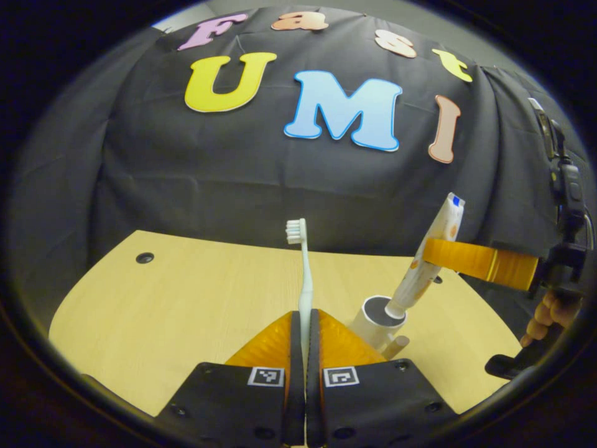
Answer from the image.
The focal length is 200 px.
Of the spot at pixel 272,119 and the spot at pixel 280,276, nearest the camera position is the spot at pixel 280,276.
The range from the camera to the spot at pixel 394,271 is 598mm.
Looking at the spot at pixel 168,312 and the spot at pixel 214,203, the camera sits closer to the spot at pixel 168,312.
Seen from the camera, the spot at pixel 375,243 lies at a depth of 781mm.
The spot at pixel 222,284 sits 431mm from the camera.
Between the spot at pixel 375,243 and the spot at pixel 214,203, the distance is 672mm.
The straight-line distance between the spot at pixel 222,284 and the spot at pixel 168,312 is 157mm.
